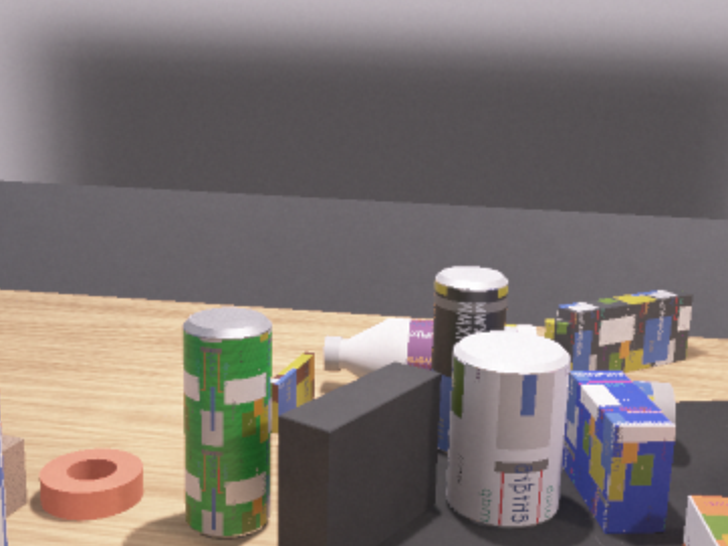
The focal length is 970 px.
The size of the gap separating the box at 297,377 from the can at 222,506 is 4.3 inches.
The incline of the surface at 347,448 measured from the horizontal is 90 deg.
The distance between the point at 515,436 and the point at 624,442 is 2.7 inches.
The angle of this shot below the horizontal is 14 deg.
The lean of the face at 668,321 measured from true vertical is 0 deg.
